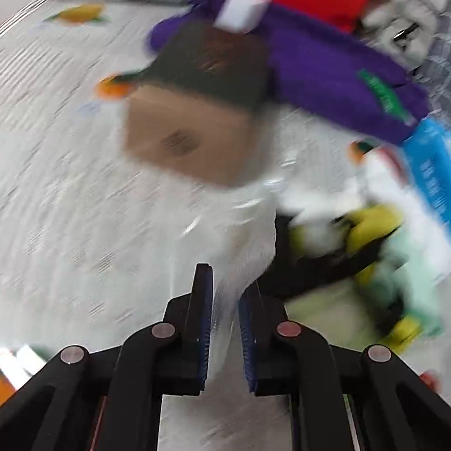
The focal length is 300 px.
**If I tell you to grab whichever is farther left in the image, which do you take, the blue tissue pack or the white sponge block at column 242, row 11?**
The white sponge block.

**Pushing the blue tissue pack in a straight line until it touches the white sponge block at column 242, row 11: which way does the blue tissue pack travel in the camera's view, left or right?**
Left.

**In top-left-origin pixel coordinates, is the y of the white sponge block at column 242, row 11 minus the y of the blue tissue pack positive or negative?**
Negative.

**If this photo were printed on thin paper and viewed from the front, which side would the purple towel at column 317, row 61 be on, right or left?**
Right.

